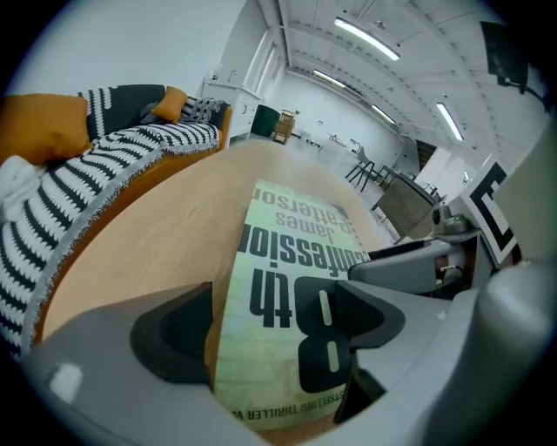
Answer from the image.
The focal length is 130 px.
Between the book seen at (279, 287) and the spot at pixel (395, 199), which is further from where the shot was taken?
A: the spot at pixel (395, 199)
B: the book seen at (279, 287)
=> A
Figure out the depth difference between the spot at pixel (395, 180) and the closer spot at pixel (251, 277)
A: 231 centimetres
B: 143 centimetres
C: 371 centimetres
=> B
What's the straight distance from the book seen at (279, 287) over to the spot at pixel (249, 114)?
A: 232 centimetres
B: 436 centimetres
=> A
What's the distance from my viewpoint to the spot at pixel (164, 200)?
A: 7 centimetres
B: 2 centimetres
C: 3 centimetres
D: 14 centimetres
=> D
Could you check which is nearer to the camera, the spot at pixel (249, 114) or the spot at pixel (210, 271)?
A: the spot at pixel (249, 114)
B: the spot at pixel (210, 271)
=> B
